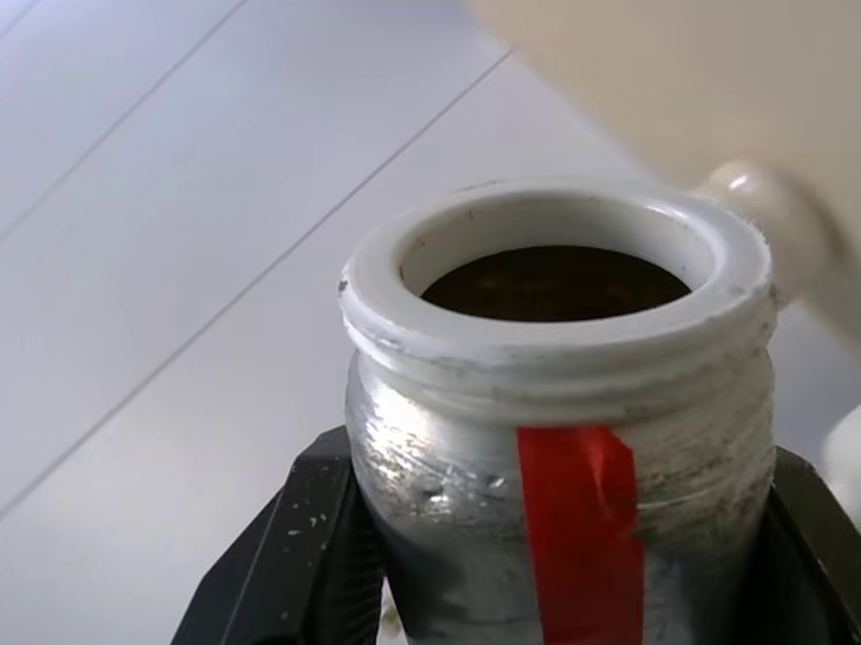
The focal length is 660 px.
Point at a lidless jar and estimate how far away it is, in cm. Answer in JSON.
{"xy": [558, 485], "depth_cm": 5.7}
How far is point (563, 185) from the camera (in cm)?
7.1
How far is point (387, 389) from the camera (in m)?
0.062
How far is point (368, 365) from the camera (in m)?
0.063
